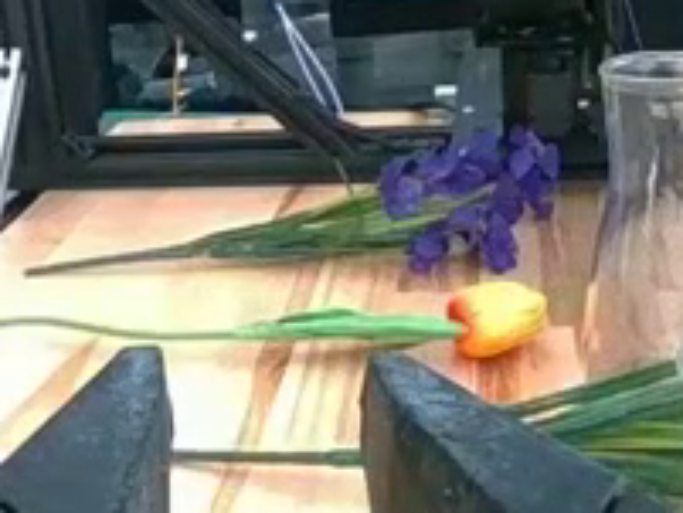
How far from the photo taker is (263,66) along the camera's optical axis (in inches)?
29.83

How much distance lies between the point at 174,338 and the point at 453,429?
447mm

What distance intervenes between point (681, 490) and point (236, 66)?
17.87 inches

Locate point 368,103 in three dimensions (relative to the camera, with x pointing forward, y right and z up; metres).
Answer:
(0.995, 0.021, 0.137)

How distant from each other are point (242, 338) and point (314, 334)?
0.109ft

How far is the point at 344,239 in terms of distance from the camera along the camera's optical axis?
2.097 ft

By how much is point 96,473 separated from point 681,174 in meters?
0.439

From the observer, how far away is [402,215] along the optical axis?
2.032ft

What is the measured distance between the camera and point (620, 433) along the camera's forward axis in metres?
0.423

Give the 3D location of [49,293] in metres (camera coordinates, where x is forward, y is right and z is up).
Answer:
(0.599, -0.163, -0.021)

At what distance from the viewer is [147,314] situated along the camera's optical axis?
56.2 cm

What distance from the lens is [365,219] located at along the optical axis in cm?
65.1

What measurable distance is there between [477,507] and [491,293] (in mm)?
438

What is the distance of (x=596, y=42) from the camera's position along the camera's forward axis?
0.597 metres

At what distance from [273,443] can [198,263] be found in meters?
0.205

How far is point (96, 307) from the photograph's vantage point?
0.576 meters

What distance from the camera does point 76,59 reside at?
80.8 centimetres

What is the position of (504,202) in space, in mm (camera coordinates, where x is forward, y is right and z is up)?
(590, 82, 29)
